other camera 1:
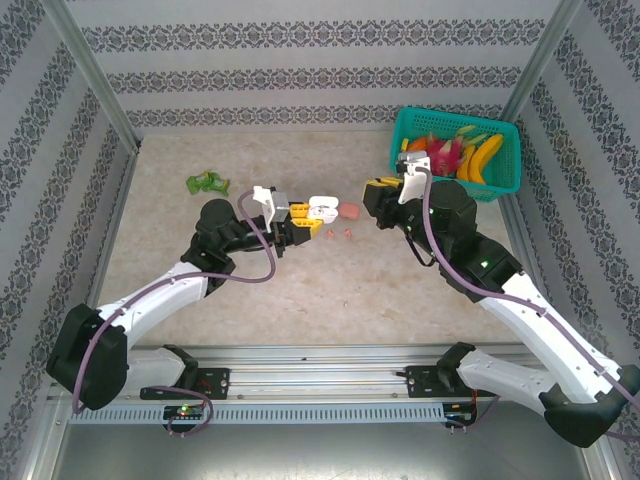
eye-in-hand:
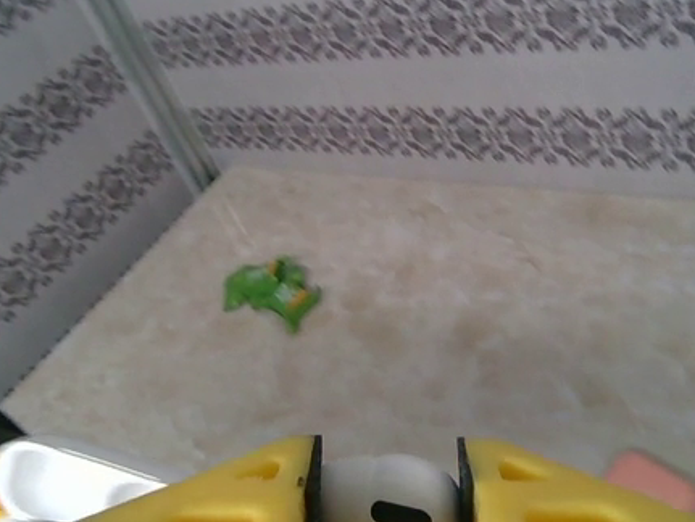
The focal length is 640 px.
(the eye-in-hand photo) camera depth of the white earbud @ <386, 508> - 9 centimetres
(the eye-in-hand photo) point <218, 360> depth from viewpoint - 67 centimetres
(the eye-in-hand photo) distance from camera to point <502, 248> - 65 centimetres
